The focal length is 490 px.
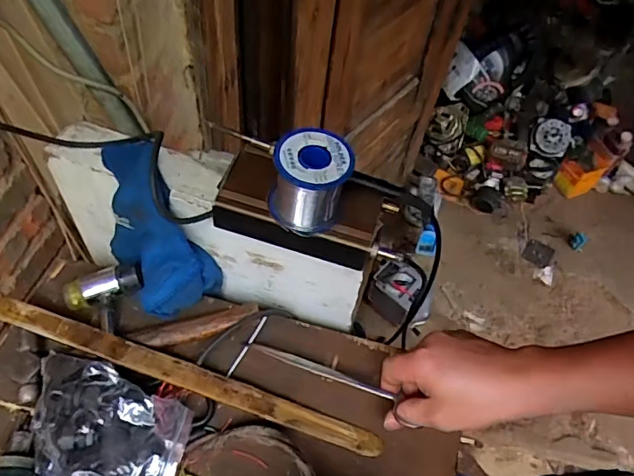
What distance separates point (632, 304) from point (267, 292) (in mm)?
1017

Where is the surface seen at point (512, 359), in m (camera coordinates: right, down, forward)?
(0.154, 0.095, 0.383)

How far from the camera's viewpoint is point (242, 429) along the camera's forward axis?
1.429ft

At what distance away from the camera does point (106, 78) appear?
44.8 cm

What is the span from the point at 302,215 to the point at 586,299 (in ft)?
3.41

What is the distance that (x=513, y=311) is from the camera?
1.19 meters

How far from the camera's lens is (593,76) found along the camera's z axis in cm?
104.9

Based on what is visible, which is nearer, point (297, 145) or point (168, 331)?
point (297, 145)

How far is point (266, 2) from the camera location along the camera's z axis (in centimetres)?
56.9

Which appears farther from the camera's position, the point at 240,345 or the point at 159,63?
the point at 159,63

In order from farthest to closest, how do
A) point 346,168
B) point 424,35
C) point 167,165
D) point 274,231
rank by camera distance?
point 424,35
point 167,165
point 274,231
point 346,168

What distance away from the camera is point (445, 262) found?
1.21 metres

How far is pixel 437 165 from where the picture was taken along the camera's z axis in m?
1.22

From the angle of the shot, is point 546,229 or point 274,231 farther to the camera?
point 546,229

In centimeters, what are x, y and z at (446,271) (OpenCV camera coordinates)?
(32.3, 8.4, 121.4)

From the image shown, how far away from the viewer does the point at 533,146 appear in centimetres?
112.5

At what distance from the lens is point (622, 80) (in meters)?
1.16

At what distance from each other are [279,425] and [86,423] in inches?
6.36

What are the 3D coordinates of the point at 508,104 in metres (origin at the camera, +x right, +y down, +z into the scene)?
(0.429, -0.299, 1.090)

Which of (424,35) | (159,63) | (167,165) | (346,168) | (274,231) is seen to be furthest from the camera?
(424,35)

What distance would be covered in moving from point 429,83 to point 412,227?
0.44 m

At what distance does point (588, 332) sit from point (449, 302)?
327 millimetres

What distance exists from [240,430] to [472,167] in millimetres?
963
